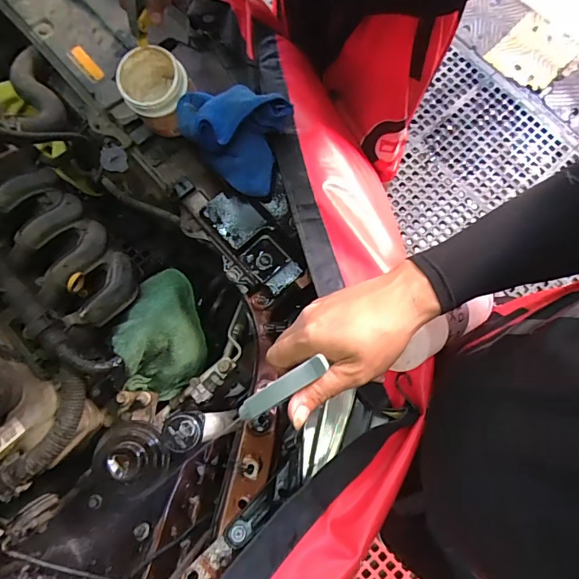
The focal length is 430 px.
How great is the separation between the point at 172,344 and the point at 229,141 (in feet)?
1.037

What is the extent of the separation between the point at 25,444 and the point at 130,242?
727 mm

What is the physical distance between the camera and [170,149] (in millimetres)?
713

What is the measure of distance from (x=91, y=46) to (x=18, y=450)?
628mm

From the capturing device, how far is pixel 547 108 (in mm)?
1476

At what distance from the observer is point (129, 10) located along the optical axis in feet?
1.877

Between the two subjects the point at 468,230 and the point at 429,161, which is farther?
the point at 429,161

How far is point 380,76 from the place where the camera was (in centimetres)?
64.6

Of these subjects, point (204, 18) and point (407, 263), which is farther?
point (204, 18)

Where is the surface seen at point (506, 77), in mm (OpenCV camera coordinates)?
(757, -739, 1494)

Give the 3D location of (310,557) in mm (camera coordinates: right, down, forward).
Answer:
(22, 283, 449)

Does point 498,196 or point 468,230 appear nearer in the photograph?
point 468,230

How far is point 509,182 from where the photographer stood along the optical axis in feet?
4.664

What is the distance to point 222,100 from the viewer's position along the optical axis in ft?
2.005

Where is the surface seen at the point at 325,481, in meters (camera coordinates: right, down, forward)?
(0.041, 0.216, 0.479)

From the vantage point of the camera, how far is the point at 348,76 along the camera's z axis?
666mm

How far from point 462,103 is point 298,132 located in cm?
110.8

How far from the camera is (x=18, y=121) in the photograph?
2.294 ft

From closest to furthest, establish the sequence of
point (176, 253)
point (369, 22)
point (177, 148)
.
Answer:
1. point (369, 22)
2. point (177, 148)
3. point (176, 253)

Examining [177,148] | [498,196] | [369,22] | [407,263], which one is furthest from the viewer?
[498,196]

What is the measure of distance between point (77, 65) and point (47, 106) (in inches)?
3.30

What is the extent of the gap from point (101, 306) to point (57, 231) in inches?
5.61

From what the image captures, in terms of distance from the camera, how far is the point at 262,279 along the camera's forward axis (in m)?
0.672
